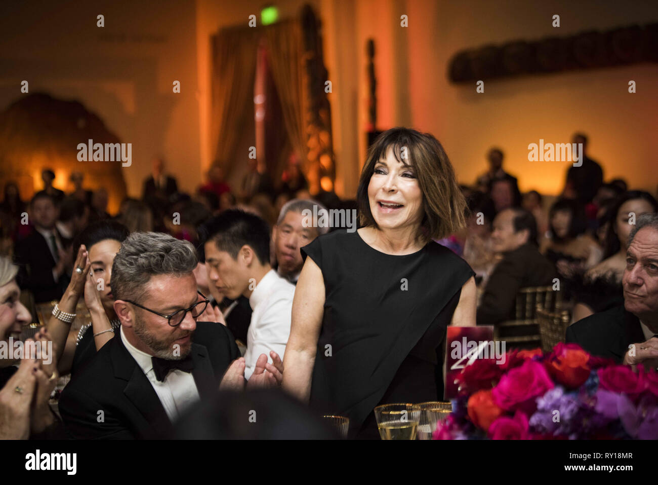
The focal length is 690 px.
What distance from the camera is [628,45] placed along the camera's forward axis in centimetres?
794

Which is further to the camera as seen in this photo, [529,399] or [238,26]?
[238,26]

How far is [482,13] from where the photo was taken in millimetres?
9664

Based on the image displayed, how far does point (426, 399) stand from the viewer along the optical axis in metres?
2.04

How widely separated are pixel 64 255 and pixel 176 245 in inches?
125

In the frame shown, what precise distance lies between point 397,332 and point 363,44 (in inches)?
379

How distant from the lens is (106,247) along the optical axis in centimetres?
286

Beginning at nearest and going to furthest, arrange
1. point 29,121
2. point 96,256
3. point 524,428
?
point 524,428 < point 96,256 < point 29,121

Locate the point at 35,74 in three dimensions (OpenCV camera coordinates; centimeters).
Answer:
(-508, -291, 1191)

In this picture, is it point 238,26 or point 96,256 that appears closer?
point 96,256

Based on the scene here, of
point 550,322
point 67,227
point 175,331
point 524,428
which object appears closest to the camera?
point 524,428

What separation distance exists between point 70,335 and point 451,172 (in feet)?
5.33

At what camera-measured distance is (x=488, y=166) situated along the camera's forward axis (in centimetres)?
976

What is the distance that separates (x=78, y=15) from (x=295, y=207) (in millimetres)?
10254

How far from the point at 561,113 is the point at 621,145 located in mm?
917

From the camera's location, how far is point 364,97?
35.9 feet

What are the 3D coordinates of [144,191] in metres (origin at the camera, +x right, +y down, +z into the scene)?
(-3.17, -0.87, 11.84)

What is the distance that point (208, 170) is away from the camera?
1160 centimetres

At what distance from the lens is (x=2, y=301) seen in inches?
83.7

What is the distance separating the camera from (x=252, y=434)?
740 millimetres

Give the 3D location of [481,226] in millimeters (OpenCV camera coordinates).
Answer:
(1344, -139, 6078)

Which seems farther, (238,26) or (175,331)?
(238,26)

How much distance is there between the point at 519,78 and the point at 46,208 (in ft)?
21.4
